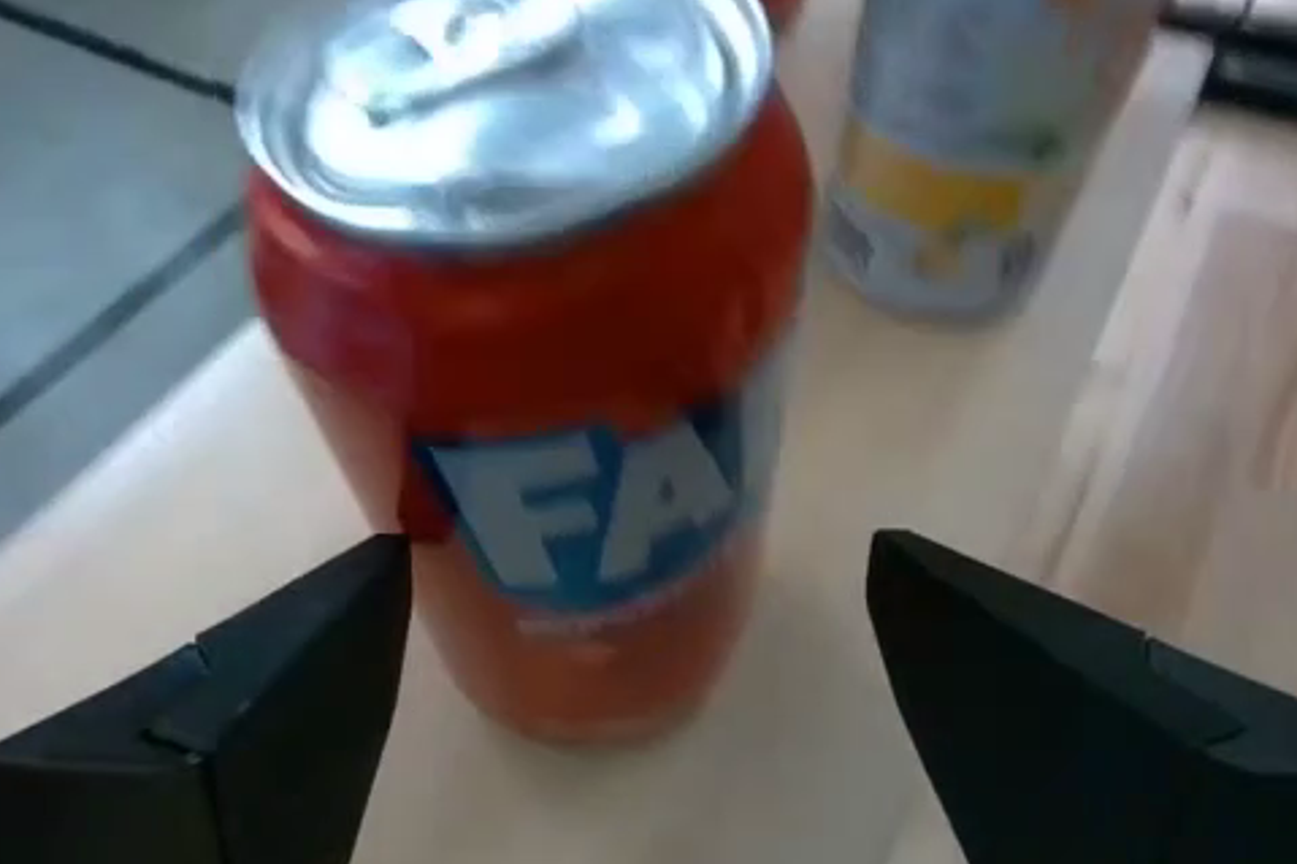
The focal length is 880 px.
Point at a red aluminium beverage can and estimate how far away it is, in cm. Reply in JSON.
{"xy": [529, 180], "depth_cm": 7.4}
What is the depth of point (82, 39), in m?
2.504
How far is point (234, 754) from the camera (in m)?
0.062
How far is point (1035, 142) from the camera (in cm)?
17.4
